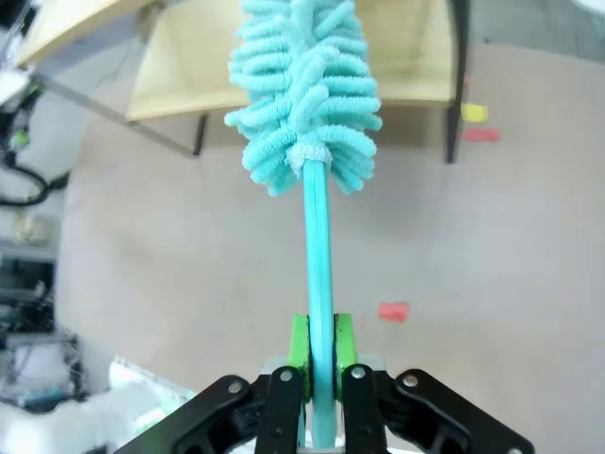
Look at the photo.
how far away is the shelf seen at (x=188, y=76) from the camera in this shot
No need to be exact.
37 centimetres

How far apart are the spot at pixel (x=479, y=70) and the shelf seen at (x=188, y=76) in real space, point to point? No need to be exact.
40 centimetres

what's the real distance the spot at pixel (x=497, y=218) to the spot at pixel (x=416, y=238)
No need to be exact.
11 centimetres

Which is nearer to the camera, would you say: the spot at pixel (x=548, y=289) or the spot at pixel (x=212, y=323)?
the spot at pixel (x=548, y=289)

